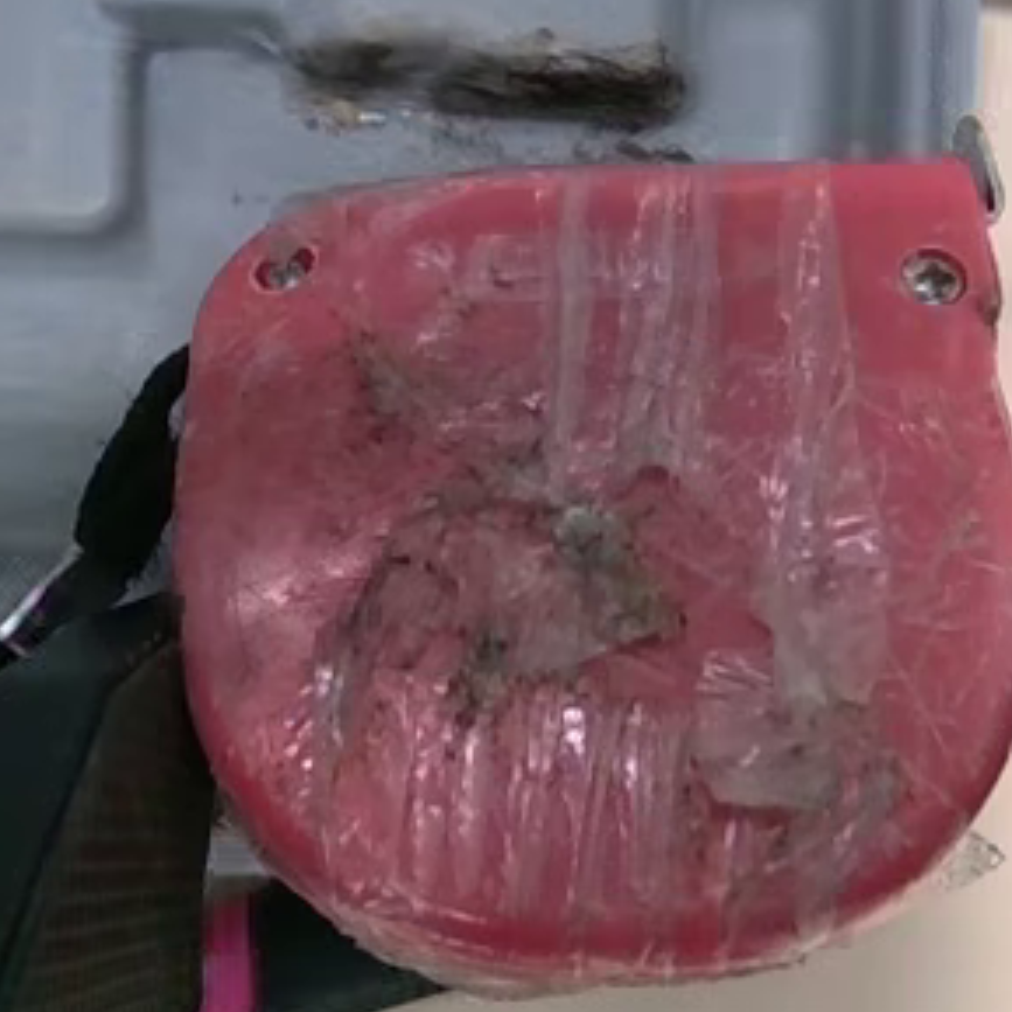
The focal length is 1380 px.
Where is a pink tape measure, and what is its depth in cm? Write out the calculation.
Location: (600, 572)
Endpoints: (572, 169), (637, 983)
Size in pixels = sqrt((637 - 572)**2 + (983 - 169)**2) = 817 px
True size ~ 5.3 cm
Depth = focal length * true size / size in pixels = 1380 * 5.3 / 817 = 9.0 cm
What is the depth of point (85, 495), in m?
0.112
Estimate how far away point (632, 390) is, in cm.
8.9
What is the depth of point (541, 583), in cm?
8.5
